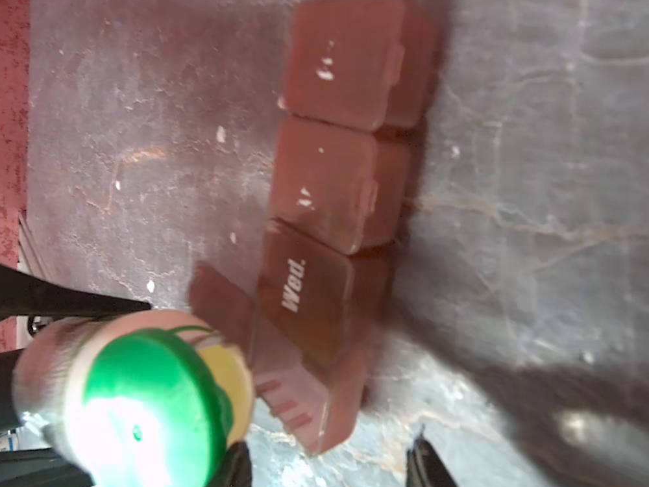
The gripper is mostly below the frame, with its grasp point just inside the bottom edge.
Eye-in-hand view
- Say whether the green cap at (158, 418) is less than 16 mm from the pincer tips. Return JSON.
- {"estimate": false}
